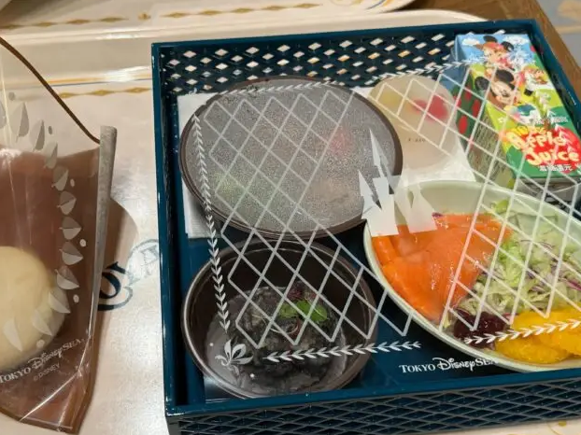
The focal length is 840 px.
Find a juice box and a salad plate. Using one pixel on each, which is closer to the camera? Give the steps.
Juice box: pixel (517, 117), depth ≈ 43.7 cm
Salad plate: pixel (523, 275), depth ≈ 37.5 cm
Depths: 37.5 < 43.7
Answer: salad plate
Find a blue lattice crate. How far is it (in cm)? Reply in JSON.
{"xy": [400, 371], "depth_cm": 38.2}
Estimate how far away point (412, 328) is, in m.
0.383
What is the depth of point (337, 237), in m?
0.406
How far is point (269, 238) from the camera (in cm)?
39.1
